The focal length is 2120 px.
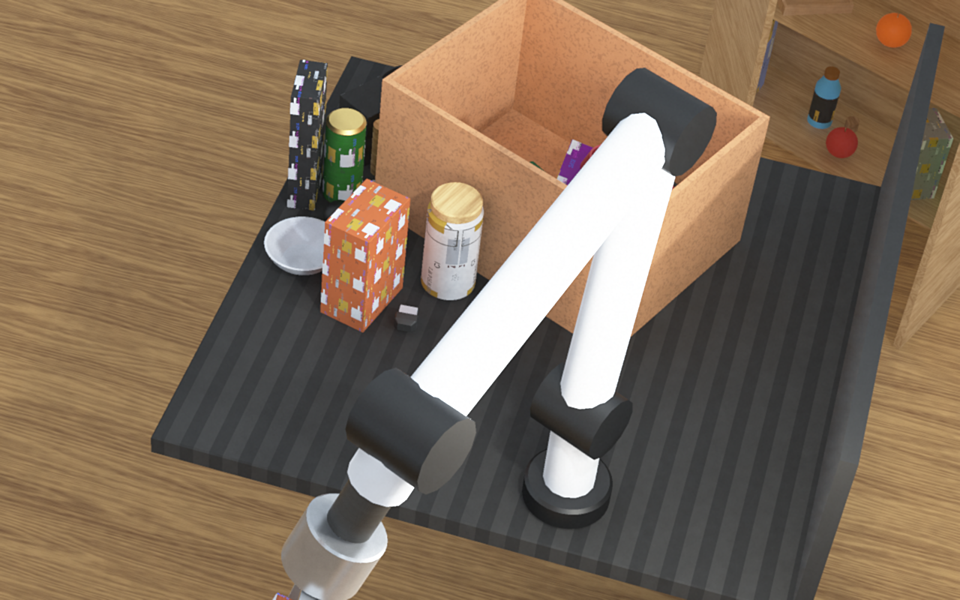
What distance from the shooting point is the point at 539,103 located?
2.984m

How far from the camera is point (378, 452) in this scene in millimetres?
1896

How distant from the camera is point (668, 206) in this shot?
102.41 inches

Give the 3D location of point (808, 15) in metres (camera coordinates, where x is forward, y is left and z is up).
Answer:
(4.151, -0.645, 0.558)

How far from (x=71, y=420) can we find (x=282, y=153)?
789 mm

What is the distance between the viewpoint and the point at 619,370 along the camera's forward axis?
2.364 meters

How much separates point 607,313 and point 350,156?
0.620 m

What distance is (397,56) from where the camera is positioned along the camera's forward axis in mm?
4405

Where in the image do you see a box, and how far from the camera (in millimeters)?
(364, 254), 2600 millimeters

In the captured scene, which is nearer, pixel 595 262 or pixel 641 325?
pixel 595 262

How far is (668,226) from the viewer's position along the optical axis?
263.7cm

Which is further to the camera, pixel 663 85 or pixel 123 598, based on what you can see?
pixel 123 598

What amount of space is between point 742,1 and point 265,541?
4.504 ft

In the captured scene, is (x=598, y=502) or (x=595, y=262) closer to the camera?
(x=595, y=262)

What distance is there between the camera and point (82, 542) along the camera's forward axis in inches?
135.92

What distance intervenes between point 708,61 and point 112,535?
1579 millimetres

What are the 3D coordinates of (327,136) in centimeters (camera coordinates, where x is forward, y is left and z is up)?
(278.2, 20.0, 21.5)

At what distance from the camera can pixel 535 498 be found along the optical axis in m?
2.486

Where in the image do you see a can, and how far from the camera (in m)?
[343,154], 2.786 m
